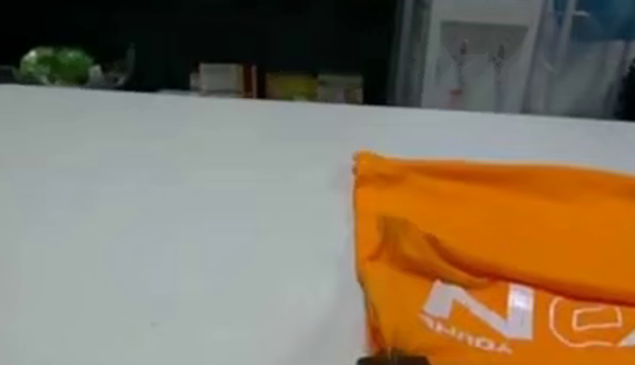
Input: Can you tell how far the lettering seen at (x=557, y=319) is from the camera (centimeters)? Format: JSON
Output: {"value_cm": 28.5}
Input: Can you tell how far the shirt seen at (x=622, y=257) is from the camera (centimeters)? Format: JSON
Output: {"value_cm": 35.1}
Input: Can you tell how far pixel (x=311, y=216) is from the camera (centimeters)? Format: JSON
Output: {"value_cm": 40.7}
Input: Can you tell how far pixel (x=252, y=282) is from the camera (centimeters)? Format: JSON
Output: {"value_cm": 32.8}
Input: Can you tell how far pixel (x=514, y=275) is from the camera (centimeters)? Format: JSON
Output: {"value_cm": 31.7}
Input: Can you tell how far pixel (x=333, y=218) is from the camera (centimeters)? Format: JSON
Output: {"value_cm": 40.5}
